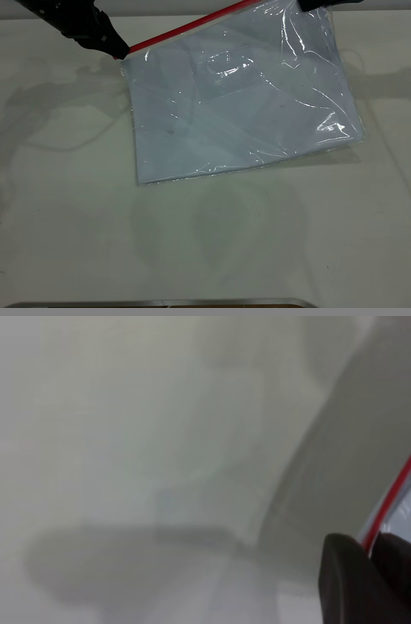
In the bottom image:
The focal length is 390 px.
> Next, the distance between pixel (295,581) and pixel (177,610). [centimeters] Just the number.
5.9
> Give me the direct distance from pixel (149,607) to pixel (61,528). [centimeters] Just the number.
5.3
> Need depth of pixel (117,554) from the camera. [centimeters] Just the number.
17.7
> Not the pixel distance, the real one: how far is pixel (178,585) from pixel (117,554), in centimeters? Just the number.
3.2
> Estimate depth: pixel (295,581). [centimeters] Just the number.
19.4
